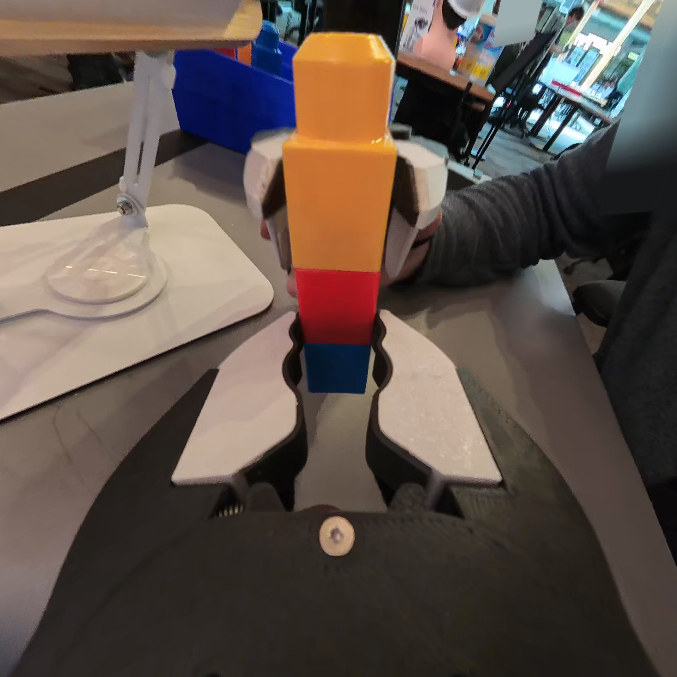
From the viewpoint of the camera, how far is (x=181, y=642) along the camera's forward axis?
38mm

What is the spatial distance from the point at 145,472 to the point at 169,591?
0.090 feet

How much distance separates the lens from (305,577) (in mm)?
44

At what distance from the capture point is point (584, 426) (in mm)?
271

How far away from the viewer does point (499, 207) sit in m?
0.333

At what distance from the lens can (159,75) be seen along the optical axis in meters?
0.173

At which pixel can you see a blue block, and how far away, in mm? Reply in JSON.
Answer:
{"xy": [336, 366], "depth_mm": 132}

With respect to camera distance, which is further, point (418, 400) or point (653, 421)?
point (653, 421)

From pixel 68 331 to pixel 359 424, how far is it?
210 mm

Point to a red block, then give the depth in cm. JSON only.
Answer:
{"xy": [337, 304], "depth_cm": 10.8}

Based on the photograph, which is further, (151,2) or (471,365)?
(471,365)

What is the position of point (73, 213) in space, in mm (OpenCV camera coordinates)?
(-242, -114, 259)

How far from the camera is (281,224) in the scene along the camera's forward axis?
0.135 m

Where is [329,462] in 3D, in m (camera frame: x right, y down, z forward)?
(-0.006, 0.083, 0.190)

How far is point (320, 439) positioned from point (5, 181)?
368 mm

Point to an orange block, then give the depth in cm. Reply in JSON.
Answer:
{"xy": [339, 205], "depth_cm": 8.2}

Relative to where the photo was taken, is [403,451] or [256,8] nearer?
[403,451]

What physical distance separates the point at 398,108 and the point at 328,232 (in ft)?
6.360

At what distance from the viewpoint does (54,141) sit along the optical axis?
1.029ft

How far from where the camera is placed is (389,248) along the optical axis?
0.144 m
